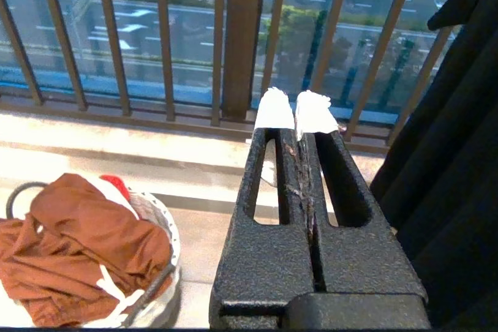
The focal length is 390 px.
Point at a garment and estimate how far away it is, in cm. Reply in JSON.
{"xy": [81, 244], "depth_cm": 75.2}
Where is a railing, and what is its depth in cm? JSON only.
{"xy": [196, 110], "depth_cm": 116.9}
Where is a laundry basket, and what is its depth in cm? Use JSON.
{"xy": [152, 312], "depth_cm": 77.8}
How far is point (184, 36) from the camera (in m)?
0.994
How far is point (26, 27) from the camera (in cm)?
100.7
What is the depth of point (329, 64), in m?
1.015
